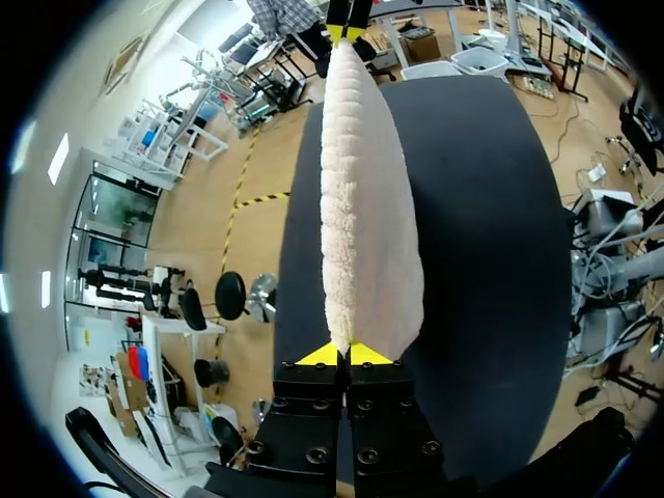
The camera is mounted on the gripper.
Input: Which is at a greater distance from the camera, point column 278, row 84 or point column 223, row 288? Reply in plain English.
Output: Between point column 223, row 288 and point column 278, row 84, the one that lies farther from the camera is point column 278, row 84.
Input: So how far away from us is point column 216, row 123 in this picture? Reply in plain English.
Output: From the look of it, point column 216, row 123 is 106.8 inches from the camera.
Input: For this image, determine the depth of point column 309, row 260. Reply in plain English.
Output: The picture puts point column 309, row 260 at a depth of 19.7 inches.
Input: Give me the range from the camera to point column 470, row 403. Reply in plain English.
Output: From the viewpoint of this photo, point column 470, row 403 is 11.5 inches away.
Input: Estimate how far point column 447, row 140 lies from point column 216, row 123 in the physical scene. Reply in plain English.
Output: Taking depth into account, point column 216, row 123 and point column 447, row 140 are 149.1 inches apart.
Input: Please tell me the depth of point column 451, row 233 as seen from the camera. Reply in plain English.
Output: Along the camera's viewing axis, point column 451, row 233 is 14.8 inches out.
